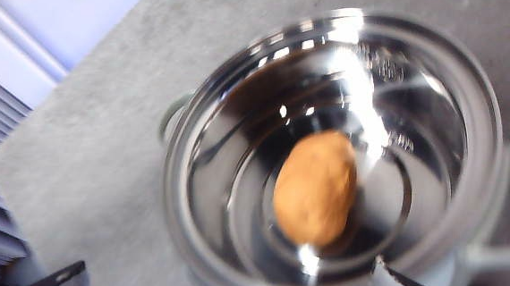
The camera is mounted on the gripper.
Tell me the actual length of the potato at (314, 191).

90 millimetres

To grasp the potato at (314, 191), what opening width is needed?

60 millimetres

